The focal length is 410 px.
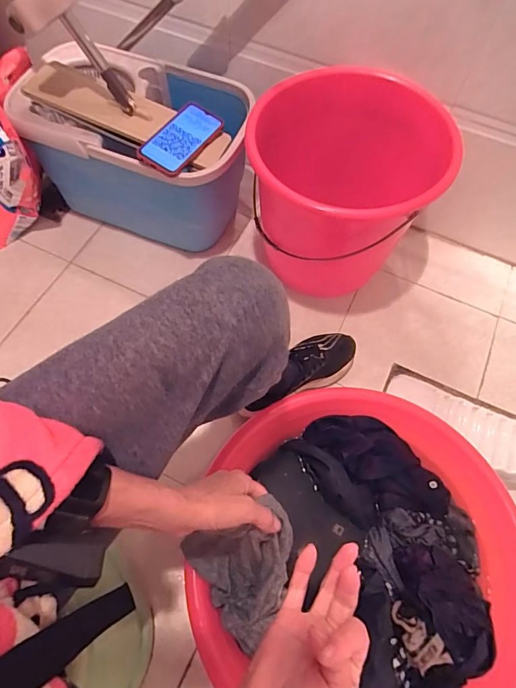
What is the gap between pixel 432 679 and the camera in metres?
0.546

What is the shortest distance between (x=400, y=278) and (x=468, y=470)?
1.554 ft

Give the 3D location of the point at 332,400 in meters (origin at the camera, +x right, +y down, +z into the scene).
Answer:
(0.122, 0.092, 0.677)

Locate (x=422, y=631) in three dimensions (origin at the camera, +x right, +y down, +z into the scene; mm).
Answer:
(216, 378, 545)

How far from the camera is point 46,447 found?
0.301 metres

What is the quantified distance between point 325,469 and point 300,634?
0.300 metres

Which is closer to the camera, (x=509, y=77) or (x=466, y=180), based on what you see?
(x=509, y=77)

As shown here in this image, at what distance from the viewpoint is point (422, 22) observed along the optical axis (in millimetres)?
690

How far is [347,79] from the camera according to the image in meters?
0.751

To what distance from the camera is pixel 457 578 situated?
61.0 centimetres

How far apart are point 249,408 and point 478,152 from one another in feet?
2.179

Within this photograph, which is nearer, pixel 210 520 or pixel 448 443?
pixel 210 520

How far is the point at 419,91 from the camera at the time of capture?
0.738 meters

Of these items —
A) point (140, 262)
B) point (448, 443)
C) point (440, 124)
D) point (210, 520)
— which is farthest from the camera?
point (140, 262)

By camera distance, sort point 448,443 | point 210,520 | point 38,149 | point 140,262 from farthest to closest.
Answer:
point 140,262 > point 38,149 > point 448,443 > point 210,520

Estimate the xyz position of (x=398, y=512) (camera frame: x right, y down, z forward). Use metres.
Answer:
(0.211, 0.254, 0.623)

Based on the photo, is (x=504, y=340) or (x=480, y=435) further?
(x=504, y=340)

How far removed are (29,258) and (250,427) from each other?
68.9cm

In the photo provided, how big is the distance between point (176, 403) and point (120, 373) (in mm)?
51

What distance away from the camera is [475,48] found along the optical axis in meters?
0.688

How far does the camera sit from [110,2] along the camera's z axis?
2.996 ft

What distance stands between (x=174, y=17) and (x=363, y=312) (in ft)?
2.380

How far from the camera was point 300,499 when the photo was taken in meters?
0.670
